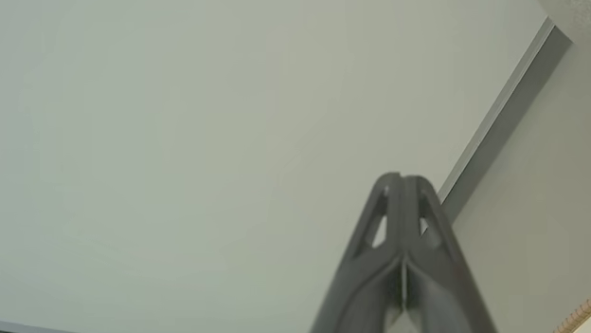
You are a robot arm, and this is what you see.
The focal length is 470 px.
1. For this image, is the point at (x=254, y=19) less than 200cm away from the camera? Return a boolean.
true
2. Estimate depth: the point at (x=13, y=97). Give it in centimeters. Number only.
68.8
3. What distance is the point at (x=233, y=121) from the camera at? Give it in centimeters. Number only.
72.3
